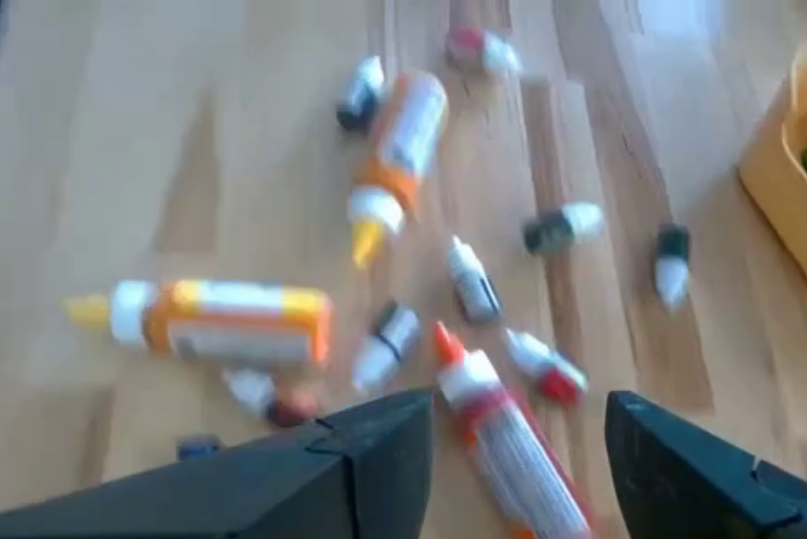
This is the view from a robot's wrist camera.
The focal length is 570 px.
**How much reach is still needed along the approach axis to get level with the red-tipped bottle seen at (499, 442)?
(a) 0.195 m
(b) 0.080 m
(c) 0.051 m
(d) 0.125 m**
d

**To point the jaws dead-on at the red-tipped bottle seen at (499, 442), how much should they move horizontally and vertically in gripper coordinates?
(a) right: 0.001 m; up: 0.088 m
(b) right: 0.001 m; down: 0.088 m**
b

